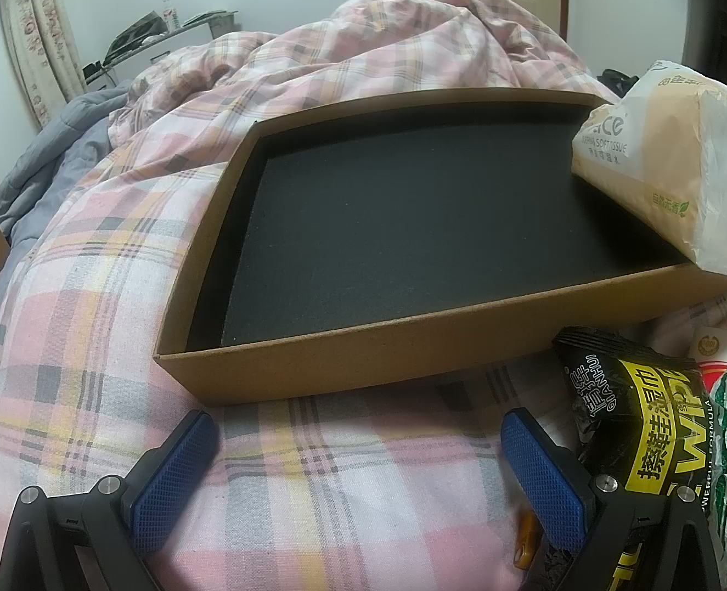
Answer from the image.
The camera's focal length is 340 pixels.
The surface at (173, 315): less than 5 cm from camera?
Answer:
nope
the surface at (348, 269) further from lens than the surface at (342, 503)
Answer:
yep
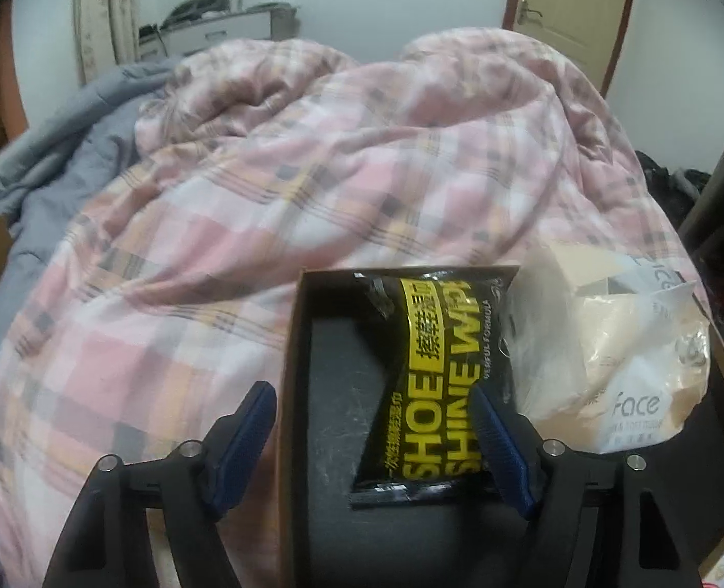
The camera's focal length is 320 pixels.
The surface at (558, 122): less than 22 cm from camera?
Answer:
nope
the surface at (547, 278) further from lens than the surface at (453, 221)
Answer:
nope
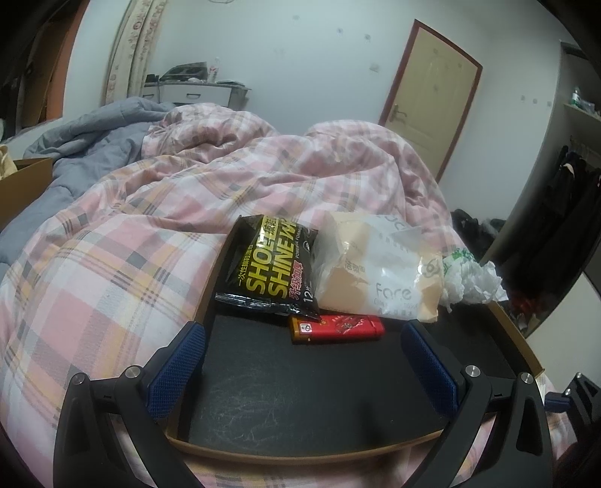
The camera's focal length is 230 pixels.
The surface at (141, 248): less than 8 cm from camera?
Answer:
nope
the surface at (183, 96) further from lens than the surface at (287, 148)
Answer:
yep
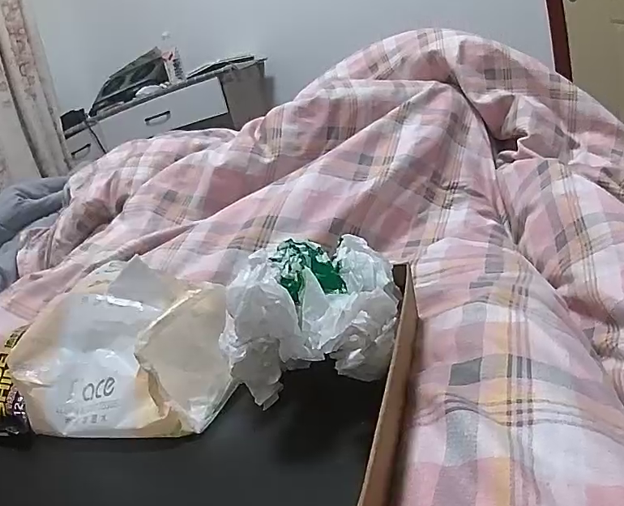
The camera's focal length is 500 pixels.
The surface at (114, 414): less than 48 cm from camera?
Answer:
yep
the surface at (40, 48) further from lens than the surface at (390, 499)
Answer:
yep
